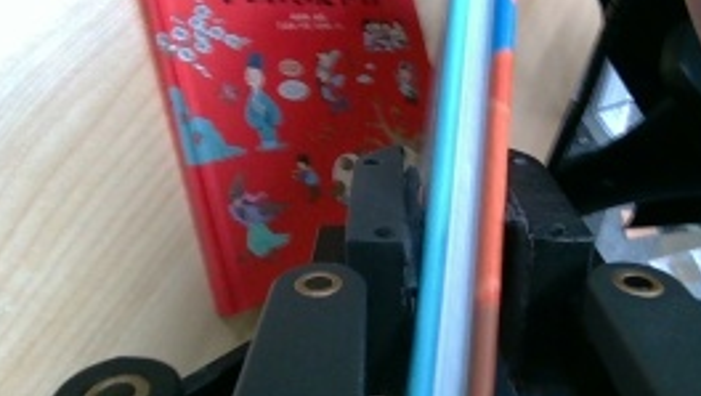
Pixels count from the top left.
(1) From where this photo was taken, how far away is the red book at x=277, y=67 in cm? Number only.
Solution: 30.1
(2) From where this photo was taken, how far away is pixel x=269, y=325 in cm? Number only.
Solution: 6.9
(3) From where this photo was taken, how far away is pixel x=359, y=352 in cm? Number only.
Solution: 6.4
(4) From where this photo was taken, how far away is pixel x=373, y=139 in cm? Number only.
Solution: 33.2
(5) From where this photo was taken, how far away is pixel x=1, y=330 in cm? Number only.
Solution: 22.4
